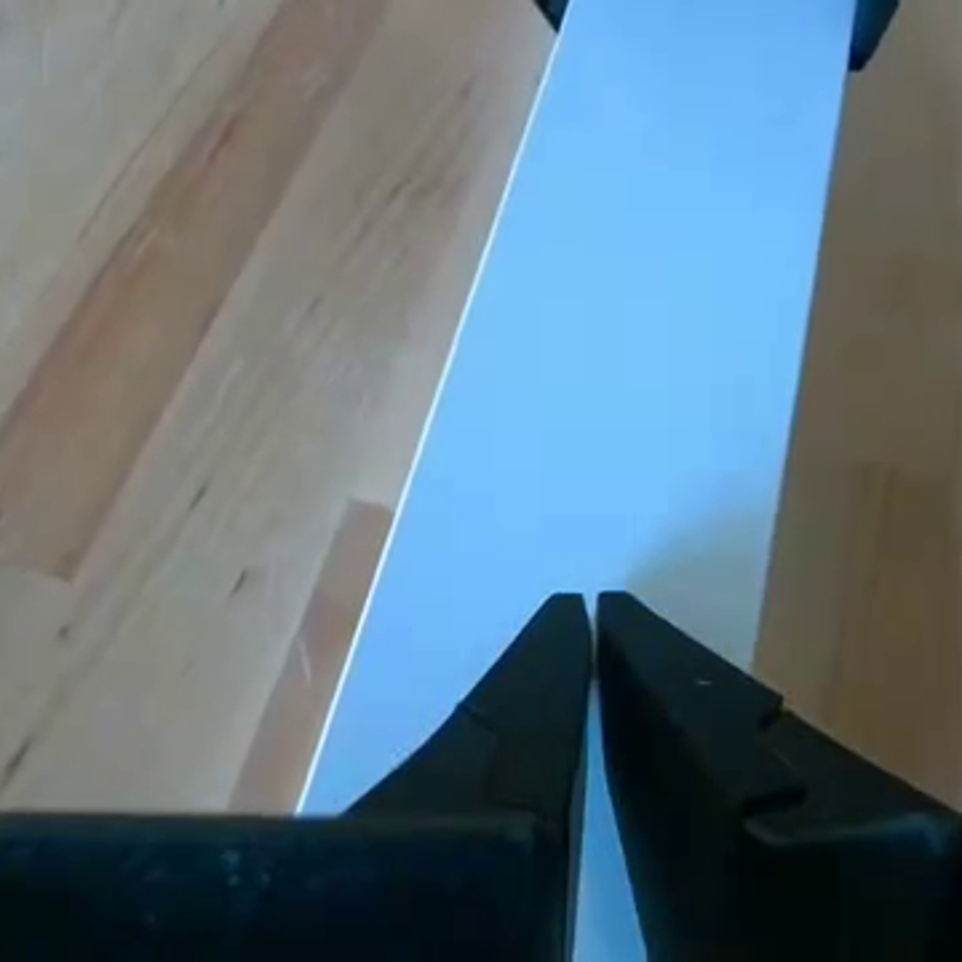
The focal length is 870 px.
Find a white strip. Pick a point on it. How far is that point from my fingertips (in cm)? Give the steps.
Where the fingertips would meet: at (583, 641), depth ≈ 11.0 cm
White strip: at (594, 485), depth ≈ 11.6 cm
Ahead = object depth − fingertip depth = 11.6 − 11.0 = 0.6 cm
Right of the fingertips ≈ 0.2 cm
Down from the fingertips ≈ -2.0 cm
Distance = √(ahead² + right² + down²) = √(0.6² + 0.2² + (-2.0)²) = 2.1 cm
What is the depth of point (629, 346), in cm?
12.3
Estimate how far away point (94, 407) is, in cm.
18.0
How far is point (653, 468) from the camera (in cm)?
11.7
